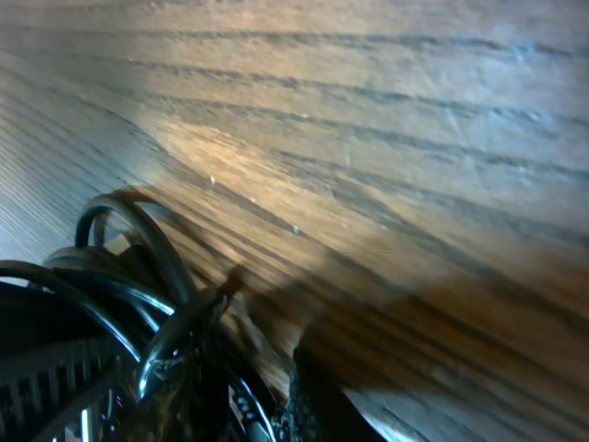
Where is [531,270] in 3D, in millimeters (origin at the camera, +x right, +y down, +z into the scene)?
(34, 7, 60)

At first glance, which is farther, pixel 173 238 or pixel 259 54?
pixel 173 238

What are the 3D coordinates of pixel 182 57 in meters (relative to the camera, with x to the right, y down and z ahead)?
(-0.024, -0.036, 0.084)

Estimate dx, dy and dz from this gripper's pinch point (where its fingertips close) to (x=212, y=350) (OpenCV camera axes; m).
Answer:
(-0.012, -0.001, 0.007)

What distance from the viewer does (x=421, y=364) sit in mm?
77

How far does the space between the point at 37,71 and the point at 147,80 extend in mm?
60

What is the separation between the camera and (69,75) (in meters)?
0.113

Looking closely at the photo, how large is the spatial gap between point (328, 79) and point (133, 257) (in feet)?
0.277

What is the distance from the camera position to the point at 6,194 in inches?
7.18

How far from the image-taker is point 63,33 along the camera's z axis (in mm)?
107

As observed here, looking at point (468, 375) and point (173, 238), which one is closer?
point (468, 375)

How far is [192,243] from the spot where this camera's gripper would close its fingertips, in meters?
0.036

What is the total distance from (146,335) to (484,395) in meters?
0.086

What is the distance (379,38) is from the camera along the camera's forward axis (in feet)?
0.198

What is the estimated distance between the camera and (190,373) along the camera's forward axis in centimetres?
7.3

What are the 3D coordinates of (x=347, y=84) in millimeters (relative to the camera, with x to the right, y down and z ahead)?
(8, -22, 65)

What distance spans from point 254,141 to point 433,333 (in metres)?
0.049

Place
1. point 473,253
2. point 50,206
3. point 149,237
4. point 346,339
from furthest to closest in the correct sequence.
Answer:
point 50,206 > point 149,237 > point 346,339 > point 473,253

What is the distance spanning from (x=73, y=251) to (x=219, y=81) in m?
0.087

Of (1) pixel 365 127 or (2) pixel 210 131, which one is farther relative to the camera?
(2) pixel 210 131

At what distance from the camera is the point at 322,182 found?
2.96 inches

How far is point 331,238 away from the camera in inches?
3.09

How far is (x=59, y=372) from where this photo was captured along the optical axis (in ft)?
0.350

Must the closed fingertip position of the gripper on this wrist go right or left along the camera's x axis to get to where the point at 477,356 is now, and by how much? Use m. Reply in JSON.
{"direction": "right", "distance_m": 0.040}

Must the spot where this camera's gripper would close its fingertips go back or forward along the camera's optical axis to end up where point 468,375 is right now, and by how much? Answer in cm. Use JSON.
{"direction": "back", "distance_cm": 2.2}

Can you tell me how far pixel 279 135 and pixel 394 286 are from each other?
3.5 centimetres

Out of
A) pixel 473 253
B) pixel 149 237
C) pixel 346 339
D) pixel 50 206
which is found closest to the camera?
pixel 473 253
